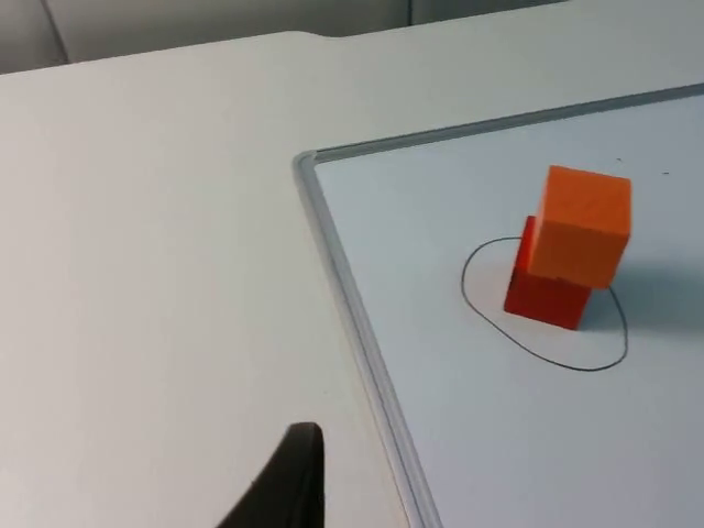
### camera to the stacked cubes @ (569, 248) distance pls
[millimeters] Leave out the unit.
401

### How long would a straight line from the surface at (422, 211) to the stacked cubes @ (569, 248) be? [millimeters] Leave out the unit.
164

### Depth of the surface at (449, 147) from the viewer? [millimeters] Leave out the unit.
598

### i need the depth for the surface at (575, 449)
[millimeters] Leave out the unit.
406

### From where the camera is, is the surface at (619, 458) the more distant one compared to the surface at (422, 211)? Write 1 for yes and 0 for no.
0

### Estimate the real-world distance between the surface at (681, 498) and the surface at (465, 327). [millimeters] Leave out the unit.
163

### how far away is the surface at (465, 327) from the camera in this shot
[millimeters] Leave out the unit.
466

